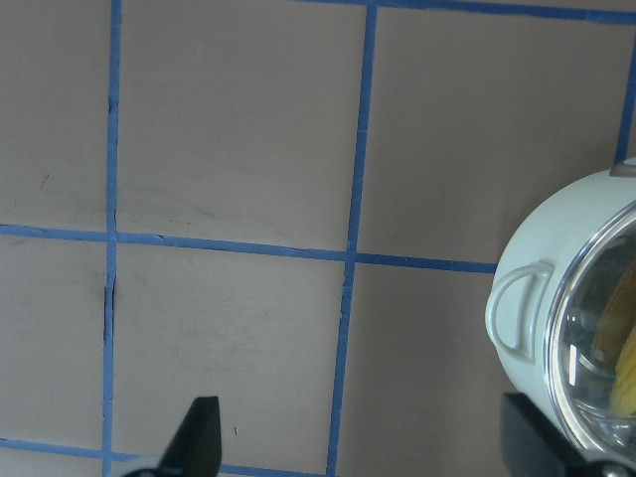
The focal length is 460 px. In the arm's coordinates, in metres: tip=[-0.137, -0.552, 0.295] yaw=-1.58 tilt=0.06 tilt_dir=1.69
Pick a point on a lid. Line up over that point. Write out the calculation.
Lid: at (590, 360)
Spot straight below the gripper: (351, 264)
Offset right in the image ≈ 0.207 m
Offset up in the image ≈ -0.076 m
Image right, in the arm's axes = (cos(yaw), sin(yaw)) = (cos(-1.58), sin(-1.58)) = (-0.009, -1.000)
Image up, in the arm's axes = (-sin(yaw), cos(yaw)) = (1.000, -0.009)
Move = offset right × image right + offset up × image up = 0.207 × (-0.009, -1.000) + (-0.076) × (1.000, -0.009) = (-0.078, -0.206) m
Target = tip + move = (-0.137, -0.552) + (-0.078, -0.206) = (-0.215, -0.758) m
Distance to move = √((-0.078)² + (-0.206)²) = 0.220 m
Already lined up (within 0.02 m)? 0.220 ≥ 0.02, so no
